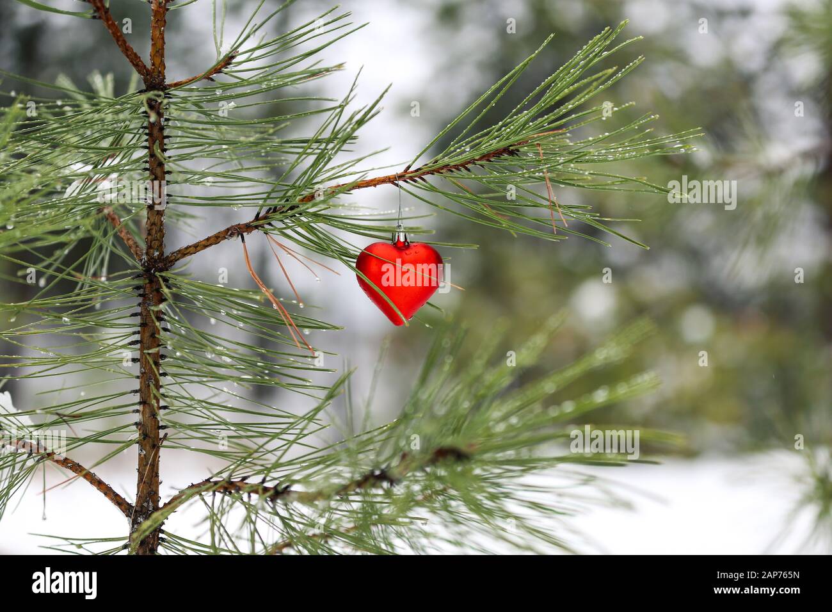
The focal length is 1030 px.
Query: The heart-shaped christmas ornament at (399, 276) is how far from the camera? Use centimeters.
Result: Around 63.6 cm.
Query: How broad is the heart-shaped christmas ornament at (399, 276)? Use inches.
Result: Looks like 2.1 in.
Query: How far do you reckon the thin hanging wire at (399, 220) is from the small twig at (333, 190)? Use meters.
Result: About 0.050 m, straight-line.
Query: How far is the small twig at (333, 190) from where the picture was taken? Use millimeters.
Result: Around 625 mm.
